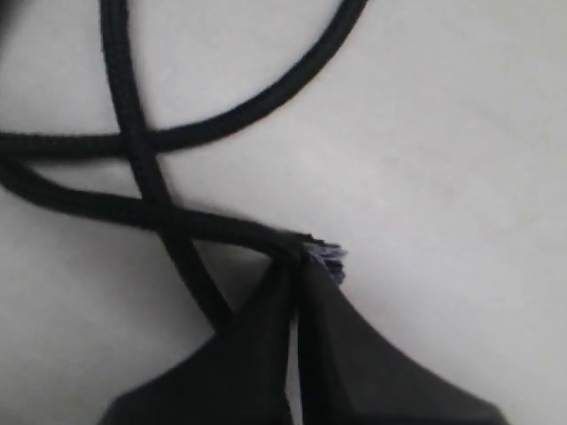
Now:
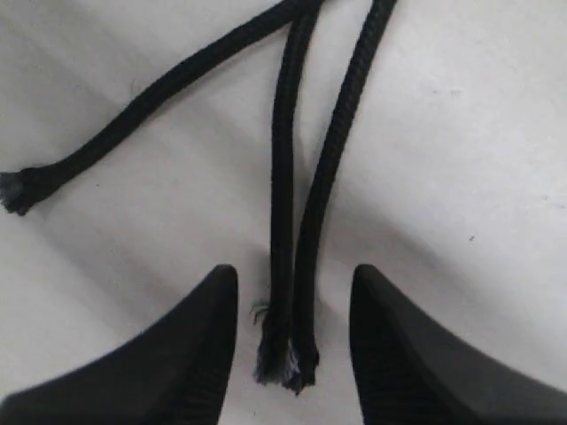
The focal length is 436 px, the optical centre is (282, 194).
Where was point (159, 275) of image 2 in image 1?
out of view
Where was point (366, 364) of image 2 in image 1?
on the gripper
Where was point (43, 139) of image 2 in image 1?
out of view
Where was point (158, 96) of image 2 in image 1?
out of view
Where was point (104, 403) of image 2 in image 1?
on the gripper
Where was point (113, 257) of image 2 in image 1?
out of view
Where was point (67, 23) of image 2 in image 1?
out of view
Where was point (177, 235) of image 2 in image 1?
out of view
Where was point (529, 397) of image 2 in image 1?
on the gripper
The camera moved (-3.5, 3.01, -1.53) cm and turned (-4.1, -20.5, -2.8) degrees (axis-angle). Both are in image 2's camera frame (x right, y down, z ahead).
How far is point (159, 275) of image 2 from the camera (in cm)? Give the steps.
Match in image 1: out of view, so can't triangulate
Depth ≈ 16.7 cm
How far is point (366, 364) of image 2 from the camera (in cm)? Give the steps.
Match in image 1: it moves with the camera, so can't triangulate
Depth ≈ 10.2 cm
